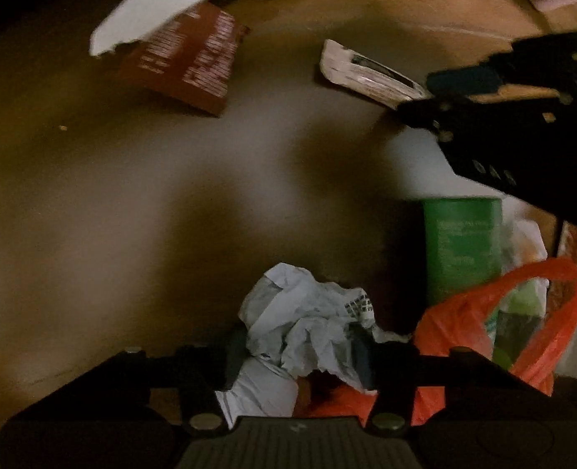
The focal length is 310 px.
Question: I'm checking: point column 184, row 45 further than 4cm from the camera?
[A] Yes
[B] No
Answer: A

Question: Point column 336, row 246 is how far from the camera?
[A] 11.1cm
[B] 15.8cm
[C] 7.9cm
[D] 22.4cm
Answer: B

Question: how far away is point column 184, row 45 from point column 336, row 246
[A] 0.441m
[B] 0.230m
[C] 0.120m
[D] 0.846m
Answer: C

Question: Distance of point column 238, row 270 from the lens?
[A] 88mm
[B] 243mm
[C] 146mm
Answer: C

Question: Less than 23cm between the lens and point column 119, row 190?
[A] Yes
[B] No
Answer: A

